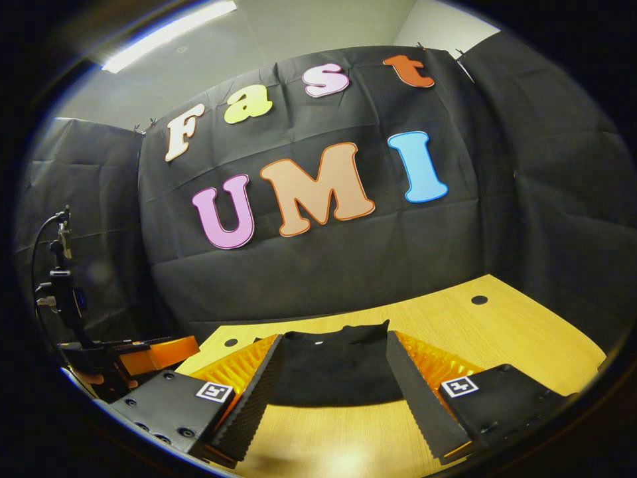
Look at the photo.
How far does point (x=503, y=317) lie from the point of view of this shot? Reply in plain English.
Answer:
That's 367 mm.
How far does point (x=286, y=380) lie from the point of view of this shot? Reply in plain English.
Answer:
That's 377 mm.
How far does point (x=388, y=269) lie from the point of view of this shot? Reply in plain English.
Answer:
That's 740 mm.
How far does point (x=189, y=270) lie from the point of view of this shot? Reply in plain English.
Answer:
That's 848 mm.
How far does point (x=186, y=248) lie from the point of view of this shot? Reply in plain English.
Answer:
That's 839 mm.
